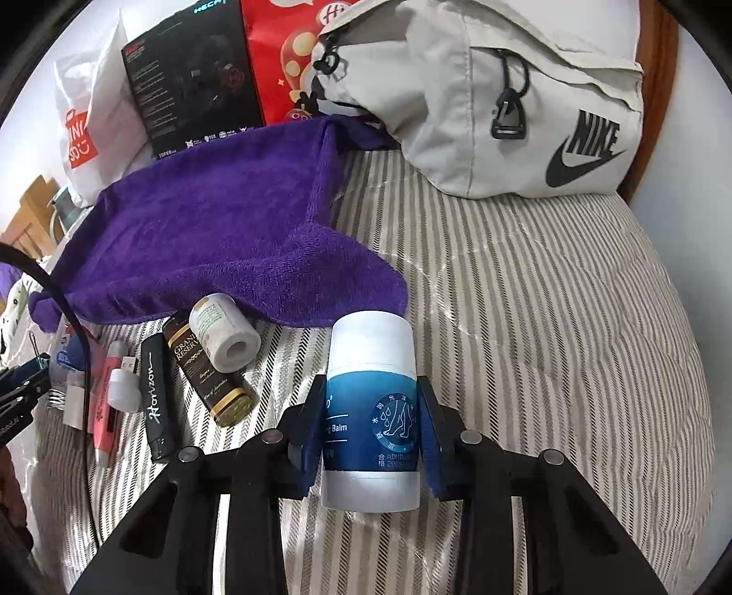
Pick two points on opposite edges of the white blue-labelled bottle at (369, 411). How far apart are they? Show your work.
Real span ≈ 3.1 cm
Edges: (325, 411), (418, 411)
Span in the image = 418 - 325 = 93 px
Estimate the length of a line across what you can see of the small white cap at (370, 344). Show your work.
Real span ≈ 3.1 cm
Edges: (331, 344), (413, 345)
Span in the image = √((413 - 331)² + (345 - 344)²) = 82 px
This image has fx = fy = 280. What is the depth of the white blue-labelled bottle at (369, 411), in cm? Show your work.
Depth = focal length × real span / span in the image = 280 × 3.1 / 93 = 9.3 cm
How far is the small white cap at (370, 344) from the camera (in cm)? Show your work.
Depth = focal length × real span / span in the image = 280 × 3.1 / 82 = 10.6 cm
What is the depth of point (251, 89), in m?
0.240
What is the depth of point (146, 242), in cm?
19.7
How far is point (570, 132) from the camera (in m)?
0.143
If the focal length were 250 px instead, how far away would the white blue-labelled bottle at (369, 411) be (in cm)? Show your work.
Depth = focal length × real span / span in the image = 250 × 3.1 / 93 = 8.3 cm
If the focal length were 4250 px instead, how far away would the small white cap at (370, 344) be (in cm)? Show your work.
Depth = focal length × real span / span in the image = 4250 × 3.1 / 82 = 160.7 cm
